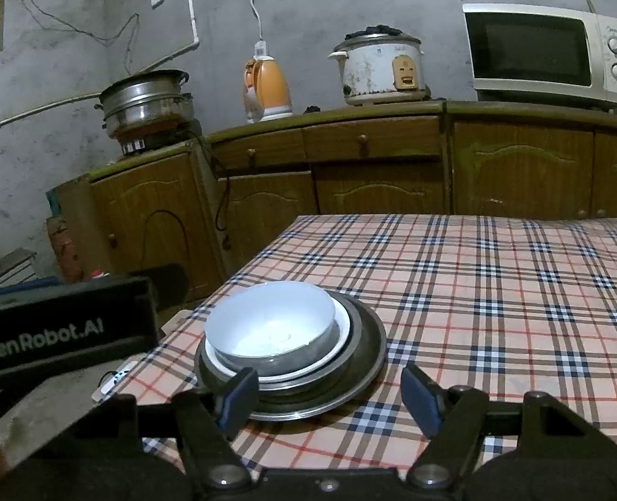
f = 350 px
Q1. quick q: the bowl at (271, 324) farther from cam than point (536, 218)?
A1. No.

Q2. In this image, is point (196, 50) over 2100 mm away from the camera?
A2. No.

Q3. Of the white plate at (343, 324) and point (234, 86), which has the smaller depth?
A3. white plate at (343, 324)

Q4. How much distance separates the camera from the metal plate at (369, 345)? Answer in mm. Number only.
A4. 349

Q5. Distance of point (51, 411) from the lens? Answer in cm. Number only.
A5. 96.9

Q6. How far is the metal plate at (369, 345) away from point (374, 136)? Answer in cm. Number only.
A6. 65.4

